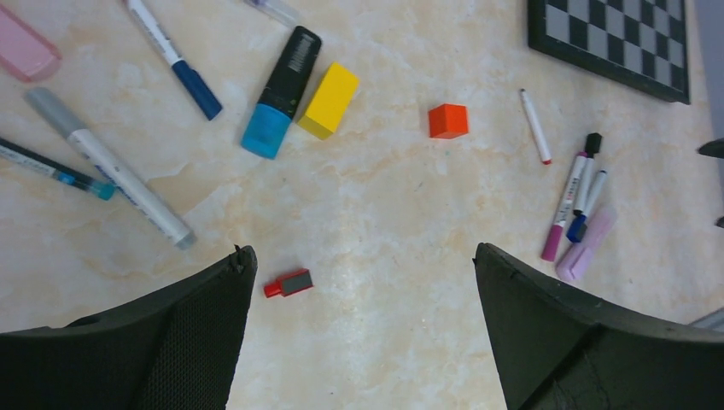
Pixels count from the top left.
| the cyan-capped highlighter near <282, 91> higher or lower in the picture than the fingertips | higher |
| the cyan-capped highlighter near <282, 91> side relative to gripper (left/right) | left |
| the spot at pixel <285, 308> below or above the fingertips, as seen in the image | below |
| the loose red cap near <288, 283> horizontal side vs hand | left |
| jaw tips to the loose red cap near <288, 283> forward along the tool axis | 1.7 in |
